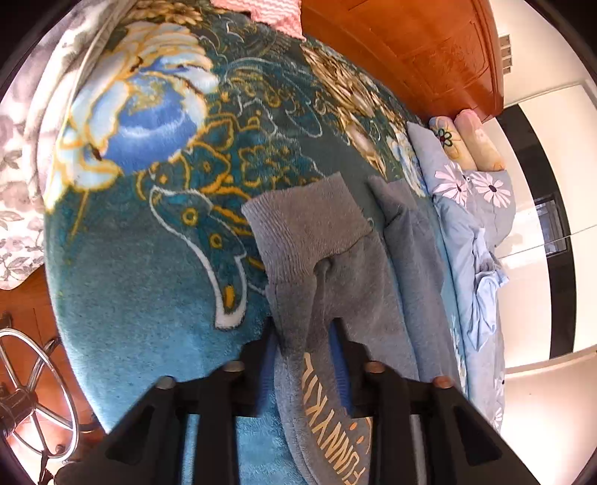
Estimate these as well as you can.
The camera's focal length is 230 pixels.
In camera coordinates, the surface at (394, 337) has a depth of 8.0 in.
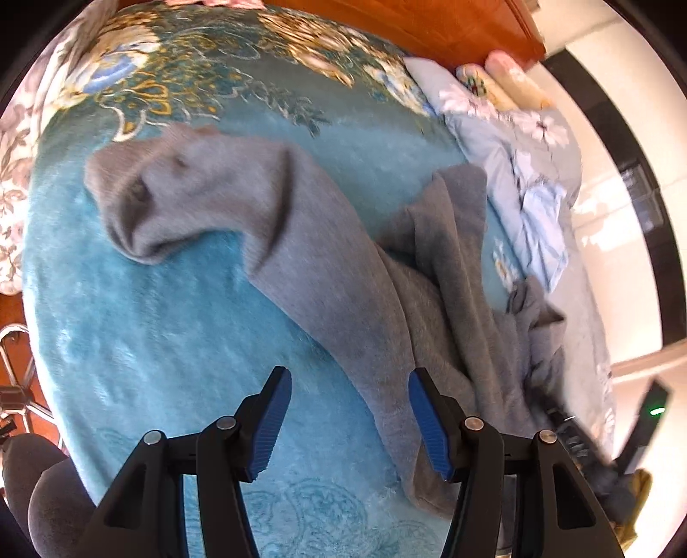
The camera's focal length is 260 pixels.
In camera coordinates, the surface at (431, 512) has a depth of 6.1 in.
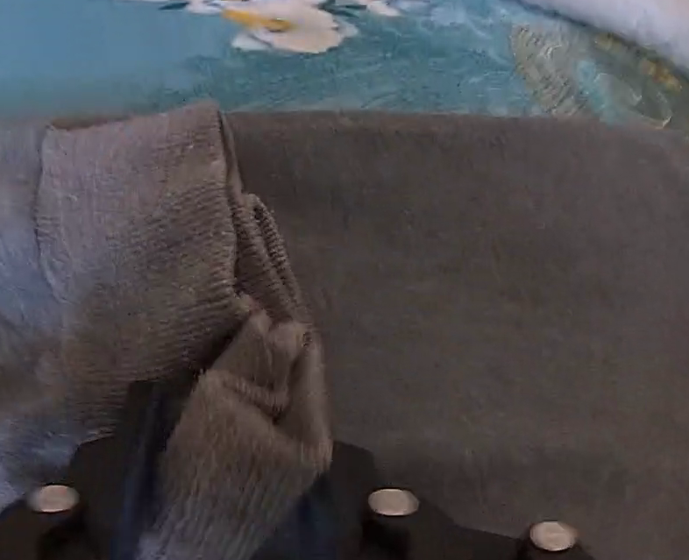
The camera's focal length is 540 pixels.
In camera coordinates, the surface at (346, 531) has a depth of 3.0 in.
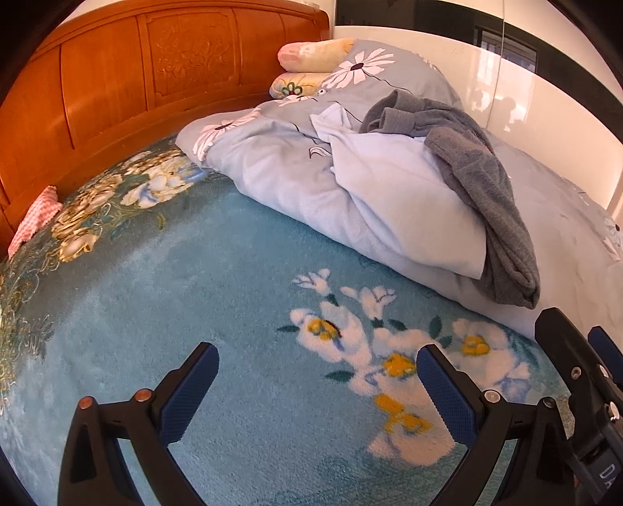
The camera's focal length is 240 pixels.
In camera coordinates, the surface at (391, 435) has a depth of 5.1 in.
